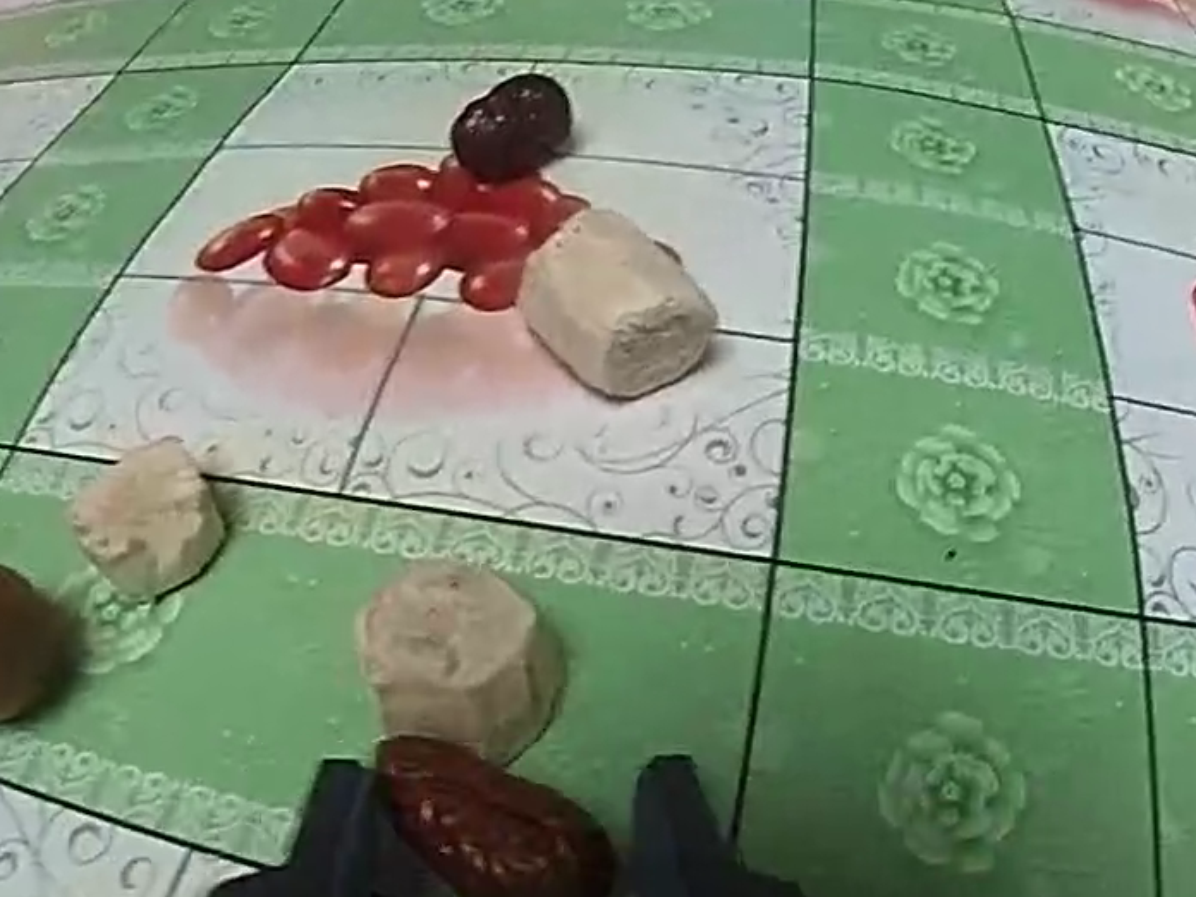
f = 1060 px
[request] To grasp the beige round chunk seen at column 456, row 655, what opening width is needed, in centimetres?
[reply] 3 centimetres
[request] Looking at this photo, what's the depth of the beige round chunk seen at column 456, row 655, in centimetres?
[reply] 13 centimetres
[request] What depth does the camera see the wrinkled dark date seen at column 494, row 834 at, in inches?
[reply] 5 inches
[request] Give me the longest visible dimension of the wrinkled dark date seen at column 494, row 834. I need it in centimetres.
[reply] 3 centimetres
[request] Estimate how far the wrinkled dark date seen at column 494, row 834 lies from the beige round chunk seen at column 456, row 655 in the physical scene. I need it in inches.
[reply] 1 inch
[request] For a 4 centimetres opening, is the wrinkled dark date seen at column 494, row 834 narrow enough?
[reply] yes
